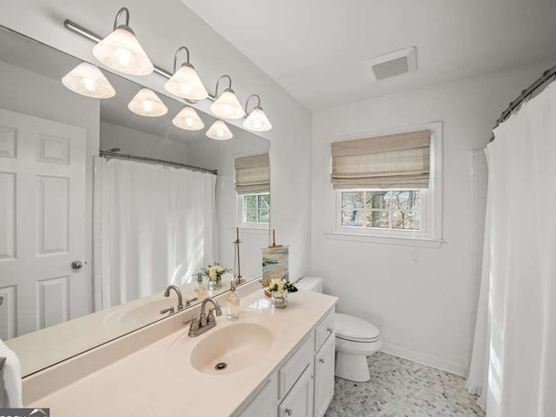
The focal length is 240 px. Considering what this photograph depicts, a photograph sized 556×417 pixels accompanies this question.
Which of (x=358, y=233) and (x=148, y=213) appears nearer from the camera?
(x=148, y=213)

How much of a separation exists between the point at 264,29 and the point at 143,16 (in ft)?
2.25

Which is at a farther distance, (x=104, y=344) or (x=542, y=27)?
(x=542, y=27)

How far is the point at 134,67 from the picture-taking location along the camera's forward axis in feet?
3.01

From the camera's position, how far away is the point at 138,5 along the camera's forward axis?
1.07m

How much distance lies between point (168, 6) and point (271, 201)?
1296 millimetres

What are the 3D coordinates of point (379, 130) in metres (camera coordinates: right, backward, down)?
(0.97, -2.29, -0.74)

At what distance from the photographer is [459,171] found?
199 centimetres

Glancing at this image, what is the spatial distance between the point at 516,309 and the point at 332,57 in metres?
1.82

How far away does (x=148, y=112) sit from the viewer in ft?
3.69

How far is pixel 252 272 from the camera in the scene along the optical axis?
172 cm

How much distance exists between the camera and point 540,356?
0.98 m

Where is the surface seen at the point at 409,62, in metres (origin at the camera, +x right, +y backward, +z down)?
(0.97, -1.76, -1.07)

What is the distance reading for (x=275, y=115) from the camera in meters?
2.03

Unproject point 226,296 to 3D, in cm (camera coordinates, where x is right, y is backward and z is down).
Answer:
(-29, -134, 49)

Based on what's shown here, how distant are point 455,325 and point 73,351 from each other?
253 centimetres

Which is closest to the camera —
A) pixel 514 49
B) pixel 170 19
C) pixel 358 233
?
pixel 170 19

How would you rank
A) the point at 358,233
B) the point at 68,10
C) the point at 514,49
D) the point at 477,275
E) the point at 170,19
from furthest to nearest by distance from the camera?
the point at 358,233 > the point at 477,275 > the point at 514,49 > the point at 170,19 > the point at 68,10

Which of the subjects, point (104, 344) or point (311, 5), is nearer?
point (104, 344)

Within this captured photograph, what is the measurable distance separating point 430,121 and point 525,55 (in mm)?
643

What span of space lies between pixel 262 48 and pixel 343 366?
247 centimetres

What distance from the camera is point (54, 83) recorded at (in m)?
0.82

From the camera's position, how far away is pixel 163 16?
1174 millimetres
